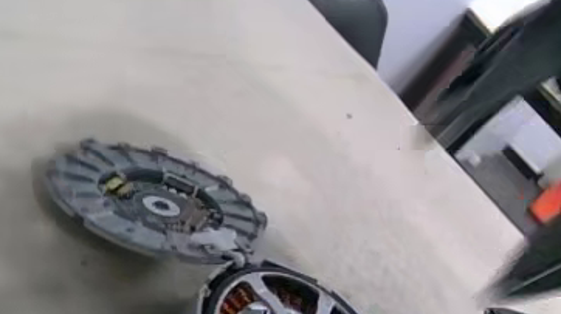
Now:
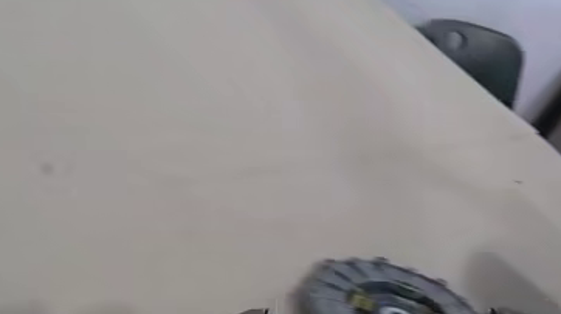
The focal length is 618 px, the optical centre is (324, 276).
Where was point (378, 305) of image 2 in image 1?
[141, 192]
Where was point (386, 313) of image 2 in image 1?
[149, 201]
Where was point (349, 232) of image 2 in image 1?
[128, 121]
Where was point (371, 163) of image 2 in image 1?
[178, 63]
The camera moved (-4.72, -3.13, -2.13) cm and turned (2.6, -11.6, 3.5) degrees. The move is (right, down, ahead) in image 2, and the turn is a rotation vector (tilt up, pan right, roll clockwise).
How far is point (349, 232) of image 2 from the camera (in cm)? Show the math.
Match in image 1: (128, 121)
Lens distortion: small
Corrected for the turn = (128, 121) rotated by (-2.6, 11.6, -3.5) degrees = (253, 164)
Shift in x = 253 - 349 = -96 px
Pixels from centre = 253 - 324 = -71 px
Depth = (focal length · move right - pixels from centre · move ahead) / shift = (618 · (-4.72) - (-71) · (-2.13)) / (-96) = (-2916.96 - 151.23) / (-96) = -3068.19 / (-96) = 32.0 cm
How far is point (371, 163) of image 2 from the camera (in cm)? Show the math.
Match in image 1: (178, 63)
Lens distortion: small
Corrected for the turn = (178, 63) rotated by (-2.6, 11.6, -3.5) degrees = (296, 105)
Shift in x = 296 - 371 = -75 px
Pixels from centre = 296 - 324 = -28 px
Depth = (focal length · move right - pixels from centre · move ahead) / shift = (618 · (-4.72) - (-28) · (-2.13)) / (-75) = (-2916.96 - 59.64) / (-75) = -2976.6 / (-75) = 39.7 cm
